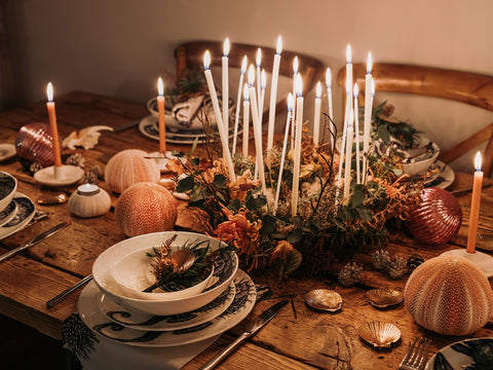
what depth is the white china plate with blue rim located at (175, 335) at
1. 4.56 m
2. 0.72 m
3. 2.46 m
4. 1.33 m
4.
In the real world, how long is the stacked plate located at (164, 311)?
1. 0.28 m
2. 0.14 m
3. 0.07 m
1.
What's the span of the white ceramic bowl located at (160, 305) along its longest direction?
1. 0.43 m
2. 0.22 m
2.
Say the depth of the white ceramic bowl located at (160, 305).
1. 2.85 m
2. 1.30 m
2.
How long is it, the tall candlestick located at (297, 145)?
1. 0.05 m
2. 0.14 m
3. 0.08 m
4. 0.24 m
4.
